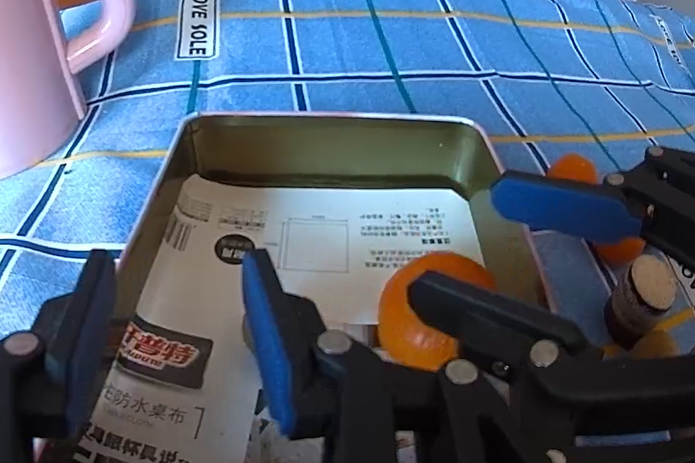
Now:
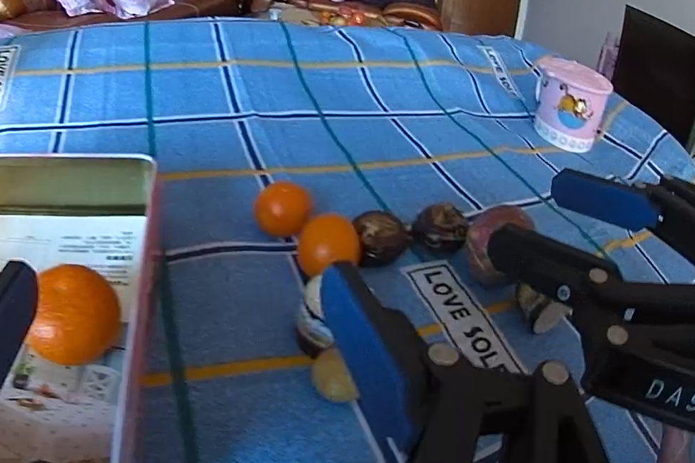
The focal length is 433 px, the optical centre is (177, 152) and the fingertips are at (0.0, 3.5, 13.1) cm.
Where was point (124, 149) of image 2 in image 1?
[379, 107]
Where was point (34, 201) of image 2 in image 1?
[315, 170]
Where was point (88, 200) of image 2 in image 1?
[384, 169]
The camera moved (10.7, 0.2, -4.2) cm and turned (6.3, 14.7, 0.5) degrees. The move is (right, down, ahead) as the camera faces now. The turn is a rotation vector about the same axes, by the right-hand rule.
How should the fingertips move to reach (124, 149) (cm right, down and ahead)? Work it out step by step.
Same point in image 1: (379, 107)
Lens distortion: too large to triangulate
Estimated depth: about 33.9 cm
Right of the camera = (x - centre x) * depth / focal length = (124 - 177) * 33.9 / 433 = -4.1 cm
Down from the camera = (y - centre y) * depth / focal length = (149 - 152) * 33.9 / 433 = -0.2 cm
Offset = (right, down, depth) - fingertips = (-4.1, -0.2, 33.9) - (0.0, 3.5, 13.1) = (-4.1, -3.7, 20.8) cm
If I closed now, would that point be between the fingertips? no
